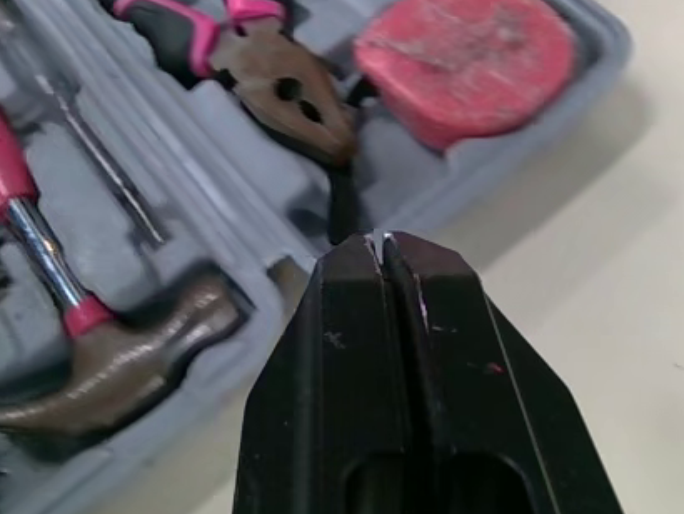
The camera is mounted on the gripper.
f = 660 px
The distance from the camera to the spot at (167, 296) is 183 millimeters.
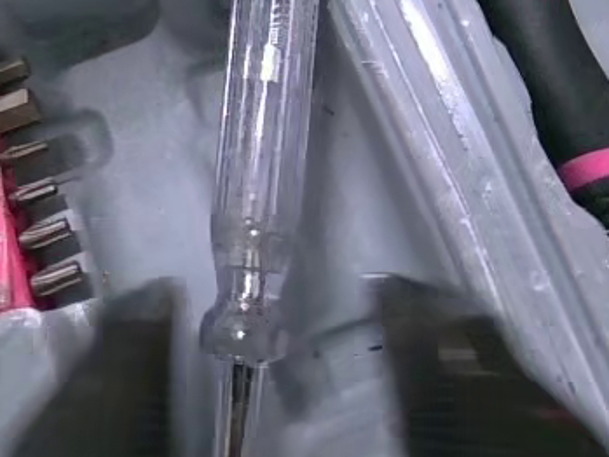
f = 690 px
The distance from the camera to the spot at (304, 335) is 112 millimeters.
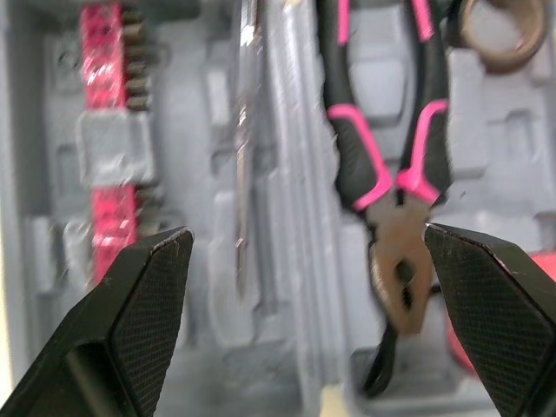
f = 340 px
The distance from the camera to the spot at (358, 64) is 153 millimeters.
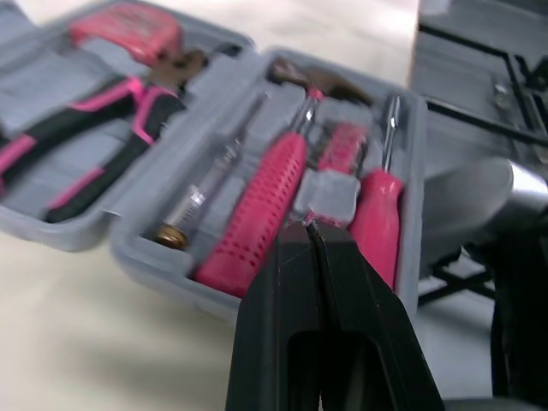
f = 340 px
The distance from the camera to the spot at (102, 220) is 135 millimeters.
